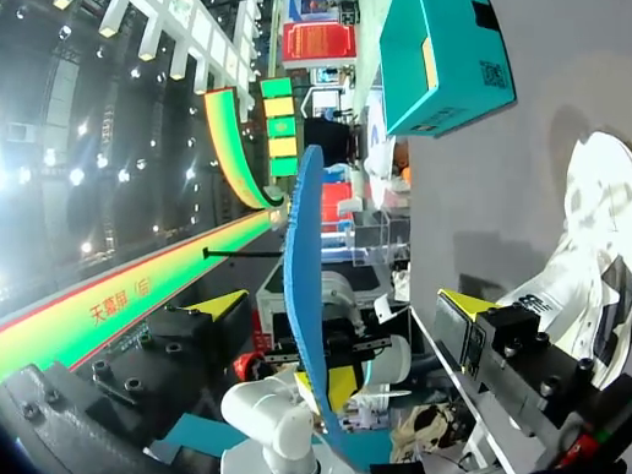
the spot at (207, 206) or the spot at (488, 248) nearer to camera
The spot at (488, 248)
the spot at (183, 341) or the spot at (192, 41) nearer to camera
The spot at (183, 341)
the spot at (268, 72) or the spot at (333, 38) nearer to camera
The spot at (333, 38)
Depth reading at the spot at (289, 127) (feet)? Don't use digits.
Twenty-three feet
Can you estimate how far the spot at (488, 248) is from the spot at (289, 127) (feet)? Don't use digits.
Twenty-five feet
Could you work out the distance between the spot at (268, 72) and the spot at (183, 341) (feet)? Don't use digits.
Twenty-nine feet
